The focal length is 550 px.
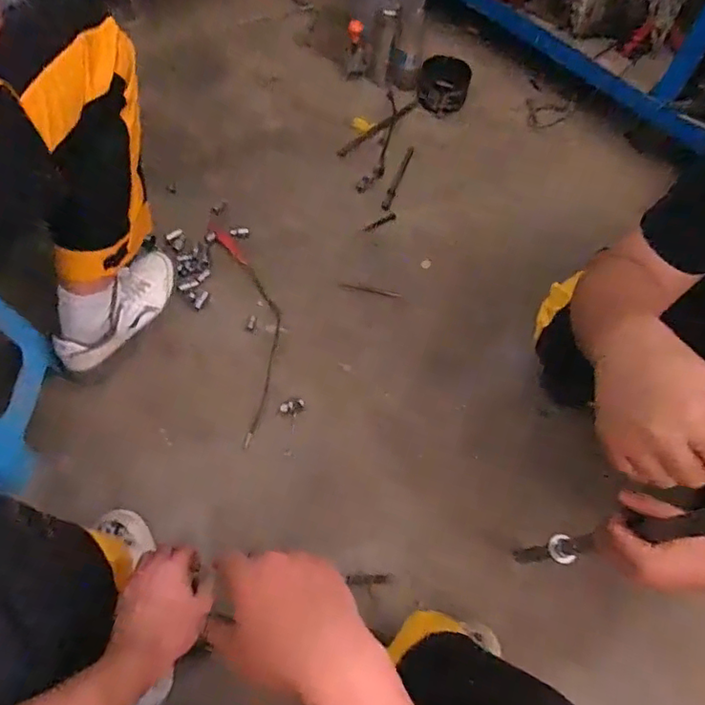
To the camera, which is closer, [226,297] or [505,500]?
[505,500]

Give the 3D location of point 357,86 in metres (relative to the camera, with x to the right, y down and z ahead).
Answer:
(0.014, -0.715, 1.481)

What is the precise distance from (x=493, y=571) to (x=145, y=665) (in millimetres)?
644

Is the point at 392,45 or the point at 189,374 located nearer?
the point at 189,374

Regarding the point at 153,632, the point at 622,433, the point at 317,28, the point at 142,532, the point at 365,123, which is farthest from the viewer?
the point at 317,28

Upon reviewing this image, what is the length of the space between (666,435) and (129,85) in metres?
0.805

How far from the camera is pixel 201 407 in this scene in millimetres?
1015

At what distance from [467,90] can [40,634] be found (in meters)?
1.468

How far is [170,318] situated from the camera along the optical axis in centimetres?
107.0

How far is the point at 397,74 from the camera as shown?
144.0 centimetres

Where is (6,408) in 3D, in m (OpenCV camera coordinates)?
(-0.551, 0.089, 0.877)

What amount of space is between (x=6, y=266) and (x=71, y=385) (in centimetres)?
27.1

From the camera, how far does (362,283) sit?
1240 mm

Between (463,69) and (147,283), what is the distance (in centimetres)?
97.6

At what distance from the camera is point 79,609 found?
562mm

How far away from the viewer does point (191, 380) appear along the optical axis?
3.381 feet

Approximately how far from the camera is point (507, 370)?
1123 mm

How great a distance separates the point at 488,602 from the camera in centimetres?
95.5

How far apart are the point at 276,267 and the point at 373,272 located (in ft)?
0.721

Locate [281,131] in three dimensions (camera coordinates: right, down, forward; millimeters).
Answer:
(-178, -555, 1383)

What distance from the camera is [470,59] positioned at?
1.484 m

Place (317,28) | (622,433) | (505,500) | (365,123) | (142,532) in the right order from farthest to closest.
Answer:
(317,28)
(365,123)
(505,500)
(142,532)
(622,433)

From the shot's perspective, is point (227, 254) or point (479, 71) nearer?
point (227, 254)
